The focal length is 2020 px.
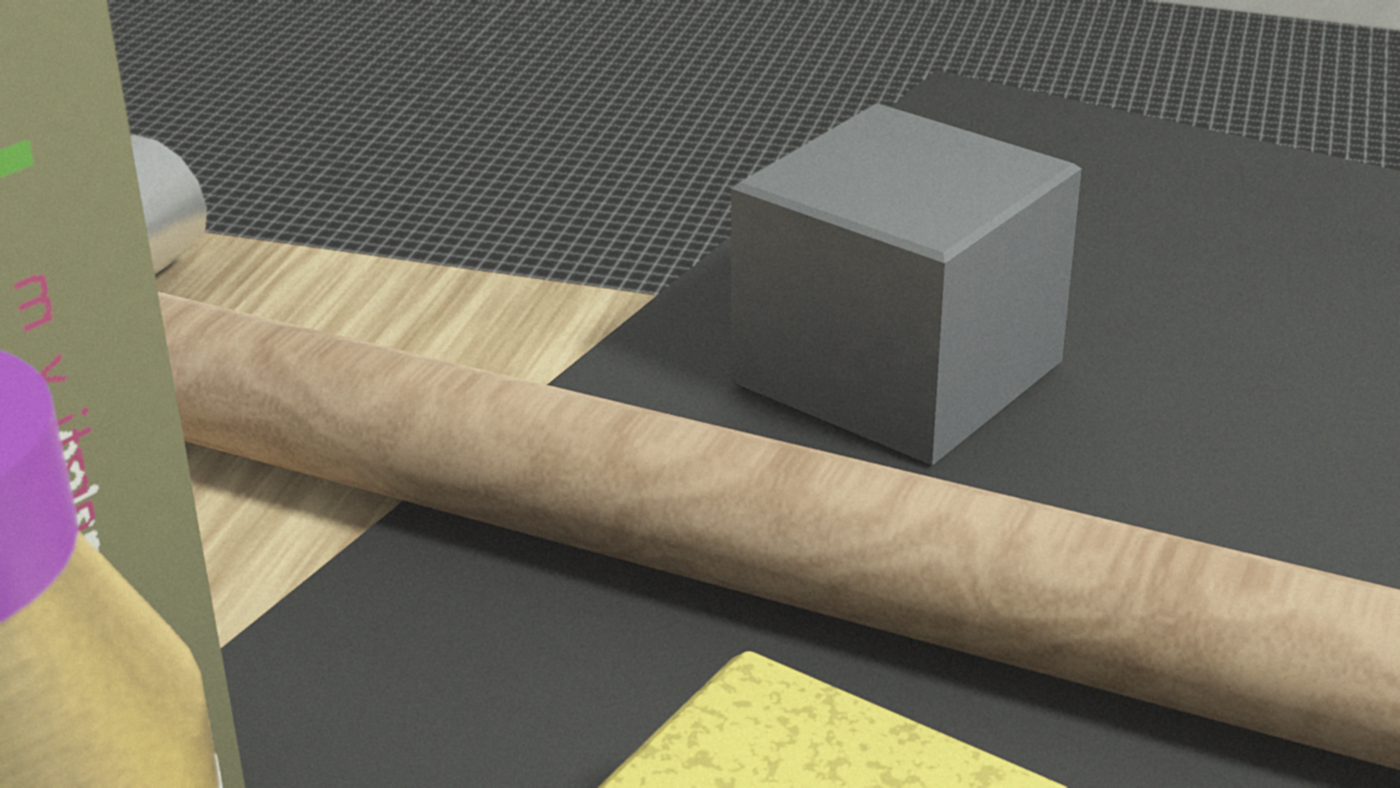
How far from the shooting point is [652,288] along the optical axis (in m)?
2.211

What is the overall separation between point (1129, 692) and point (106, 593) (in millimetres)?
168

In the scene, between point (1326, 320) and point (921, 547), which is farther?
point (1326, 320)

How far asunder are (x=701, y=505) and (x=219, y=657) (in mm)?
79

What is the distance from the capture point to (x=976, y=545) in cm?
30.2

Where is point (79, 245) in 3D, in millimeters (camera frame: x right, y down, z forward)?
(-72, -17, 236)

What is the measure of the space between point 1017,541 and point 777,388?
85 mm

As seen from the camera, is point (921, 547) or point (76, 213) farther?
point (921, 547)

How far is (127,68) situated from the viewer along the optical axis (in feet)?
8.981

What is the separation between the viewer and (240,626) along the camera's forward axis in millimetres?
328

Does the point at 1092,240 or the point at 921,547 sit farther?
the point at 1092,240

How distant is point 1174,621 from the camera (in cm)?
29.0

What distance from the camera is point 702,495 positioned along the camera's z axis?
317 mm

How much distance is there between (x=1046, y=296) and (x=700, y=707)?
0.141 m

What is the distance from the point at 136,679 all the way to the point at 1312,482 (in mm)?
235

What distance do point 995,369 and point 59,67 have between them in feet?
0.627

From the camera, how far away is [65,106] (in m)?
0.228

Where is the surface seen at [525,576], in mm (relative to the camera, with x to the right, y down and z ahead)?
(-29, 30, 335)

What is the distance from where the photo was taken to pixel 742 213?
36.2 cm

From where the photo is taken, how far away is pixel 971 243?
0.343m

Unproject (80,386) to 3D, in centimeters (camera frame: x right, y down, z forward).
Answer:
(-7.4, -0.1, 24.3)

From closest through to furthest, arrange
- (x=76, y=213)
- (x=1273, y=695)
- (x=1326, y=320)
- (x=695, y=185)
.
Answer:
(x=76, y=213) < (x=1273, y=695) < (x=1326, y=320) < (x=695, y=185)

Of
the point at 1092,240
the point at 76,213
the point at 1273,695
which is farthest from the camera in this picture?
the point at 1092,240
